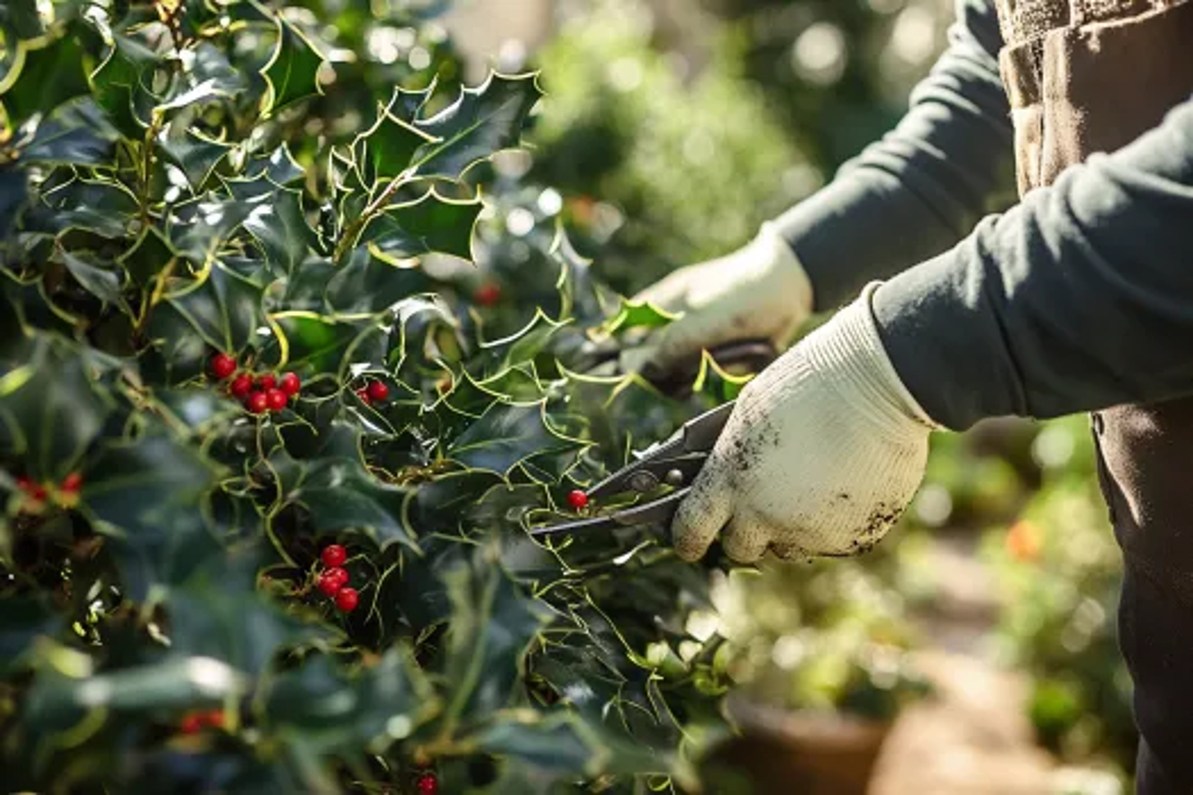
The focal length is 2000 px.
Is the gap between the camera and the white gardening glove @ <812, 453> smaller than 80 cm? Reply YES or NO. NO.
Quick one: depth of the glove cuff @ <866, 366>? Depth: 106.3 cm.
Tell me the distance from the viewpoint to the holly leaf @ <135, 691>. Depth: 74.1 cm.
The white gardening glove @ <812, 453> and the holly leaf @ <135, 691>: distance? Roughly 46.2 cm.
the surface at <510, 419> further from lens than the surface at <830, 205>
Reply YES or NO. NO.
